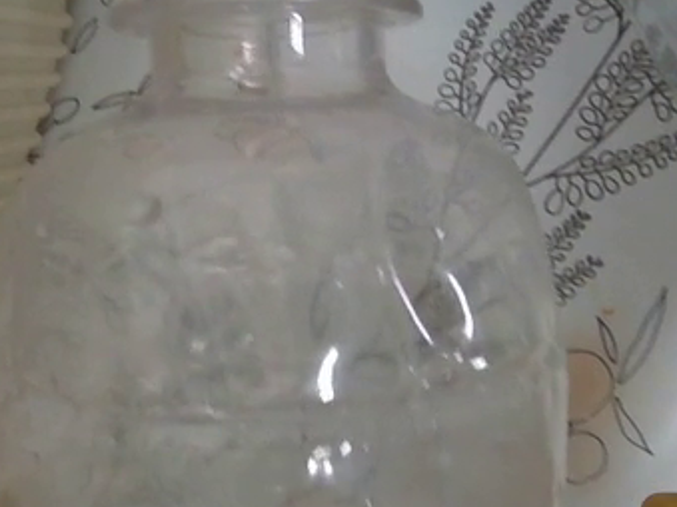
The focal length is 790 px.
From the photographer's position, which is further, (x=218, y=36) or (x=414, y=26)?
(x=414, y=26)

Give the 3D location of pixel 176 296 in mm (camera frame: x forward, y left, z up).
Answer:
(70, 14, -4)

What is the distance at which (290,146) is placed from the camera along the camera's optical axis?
0.248 ft

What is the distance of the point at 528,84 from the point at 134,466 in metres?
0.073

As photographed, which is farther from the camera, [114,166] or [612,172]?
[612,172]

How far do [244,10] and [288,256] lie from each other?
2.8cm

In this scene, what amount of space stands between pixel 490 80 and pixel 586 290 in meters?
0.032

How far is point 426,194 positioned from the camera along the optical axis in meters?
0.078

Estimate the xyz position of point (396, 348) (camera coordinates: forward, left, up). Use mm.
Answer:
(72, -5, -9)

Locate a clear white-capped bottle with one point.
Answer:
[280, 366]

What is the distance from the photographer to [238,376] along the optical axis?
6.8 centimetres

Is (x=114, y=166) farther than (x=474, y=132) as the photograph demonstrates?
No

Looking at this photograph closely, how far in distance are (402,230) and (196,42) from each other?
0.030 meters

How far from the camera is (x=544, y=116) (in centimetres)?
10.9

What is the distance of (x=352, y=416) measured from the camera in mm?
69

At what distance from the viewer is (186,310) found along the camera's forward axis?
0.070 metres

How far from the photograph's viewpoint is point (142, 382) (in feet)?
0.228

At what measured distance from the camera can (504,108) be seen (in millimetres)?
110
